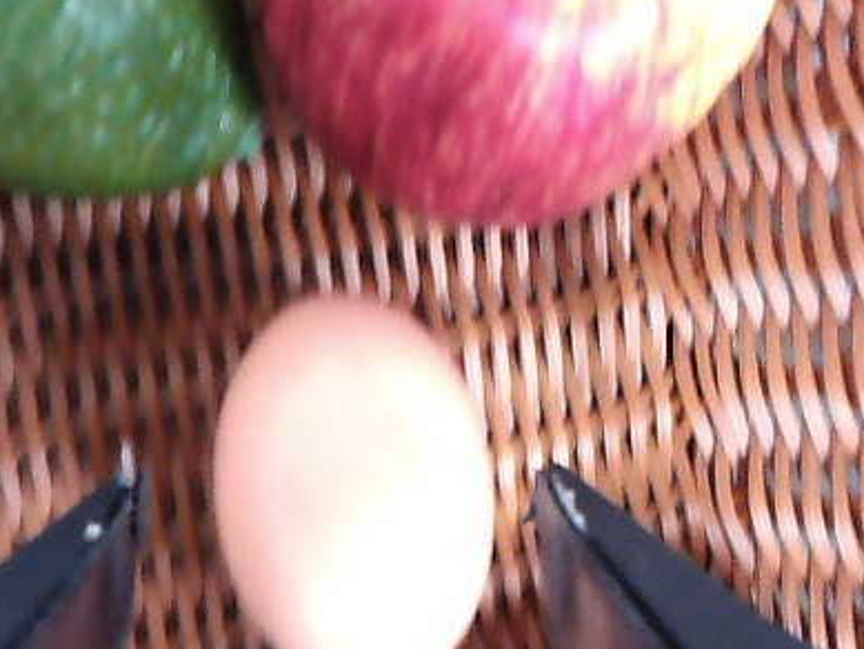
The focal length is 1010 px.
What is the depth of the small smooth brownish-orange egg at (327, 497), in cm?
15.3
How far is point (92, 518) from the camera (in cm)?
11.0
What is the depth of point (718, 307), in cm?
17.7
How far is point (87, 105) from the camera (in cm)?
13.7
